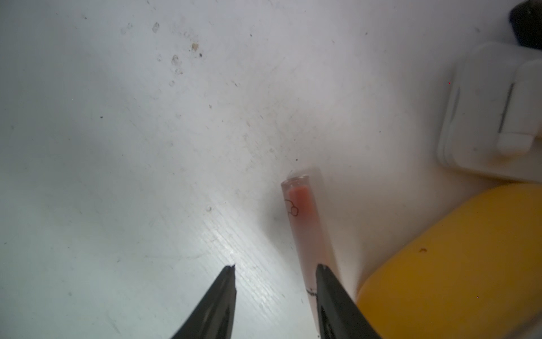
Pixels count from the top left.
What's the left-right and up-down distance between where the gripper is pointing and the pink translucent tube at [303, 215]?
Right by 0.7 inches, then up by 0.4 inches.

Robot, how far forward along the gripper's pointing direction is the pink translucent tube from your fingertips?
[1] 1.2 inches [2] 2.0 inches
1

